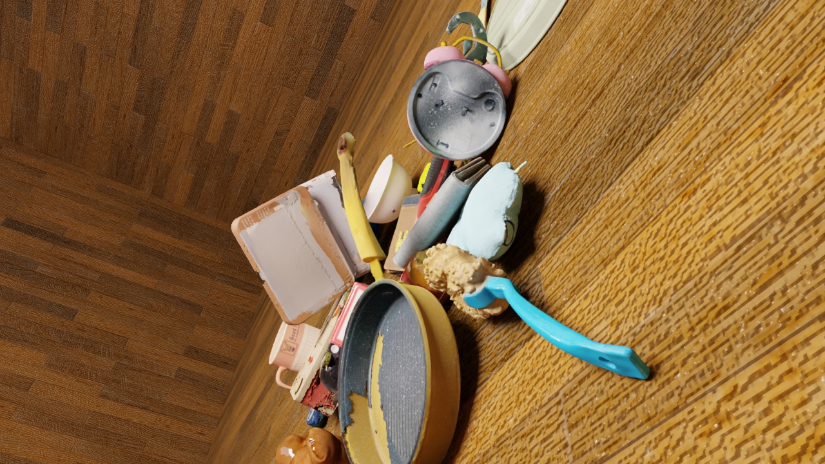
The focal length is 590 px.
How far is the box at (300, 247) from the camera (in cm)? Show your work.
Edge pixels: (274, 197), (331, 303)
Actual span across the view ≈ 18.9 cm
Apparent span = √((331 - 274)² + (303 - 197)²) = 120 px
Distance = focal length × actual span / apparent span = 590 × 18.9 / 120 = 92.9 cm
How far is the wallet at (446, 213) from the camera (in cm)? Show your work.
Edge pixels: (481, 157), (400, 271)
Actual span across the view ≈ 16.1 cm
Apparent span = √((481 - 400)² + (271 - 157)²) = 140 px
Distance = focal length × actual span / apparent span = 590 × 16.1 / 140 = 67.8 cm
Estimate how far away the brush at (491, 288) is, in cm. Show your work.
Edge pixels: (431, 248), (643, 379)
Actual span across the view ≈ 18.7 cm
Apparent span = √((643 - 431)² + (379 - 248)²) = 249 px
Distance = focal length × actual span / apparent span = 590 × 18.7 / 249 = 44.3 cm
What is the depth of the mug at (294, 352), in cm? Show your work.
Edge pixels: (304, 323), (279, 386)
Actual span across the view ≈ 11.7 cm
Apparent span = √((304 - 279)² + (386 - 323)²) = 68 px
Distance = focal length × actual span / apparent span = 590 × 11.7 / 68 = 101.5 cm
